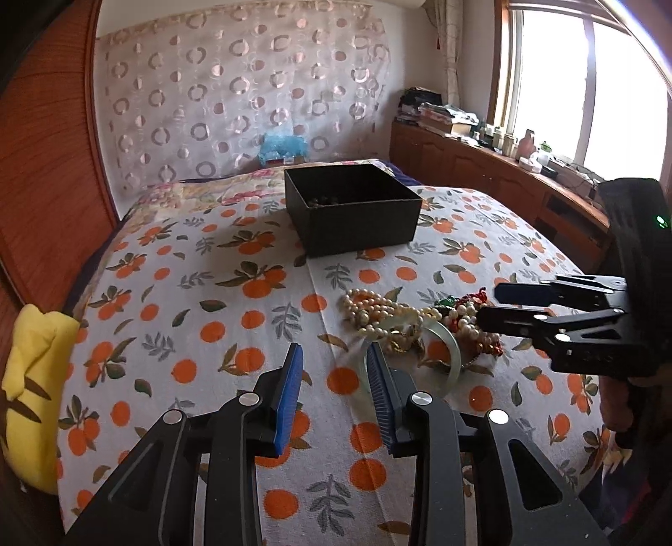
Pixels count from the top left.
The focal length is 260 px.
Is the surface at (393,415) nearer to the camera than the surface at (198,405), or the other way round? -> surface at (393,415)
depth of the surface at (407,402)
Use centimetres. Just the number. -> 7.6
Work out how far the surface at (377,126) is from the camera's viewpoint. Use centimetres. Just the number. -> 192.5
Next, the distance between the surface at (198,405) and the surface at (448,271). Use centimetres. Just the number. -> 26.3
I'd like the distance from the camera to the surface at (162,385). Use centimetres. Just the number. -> 14.8
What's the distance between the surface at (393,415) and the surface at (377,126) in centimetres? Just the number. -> 236.9
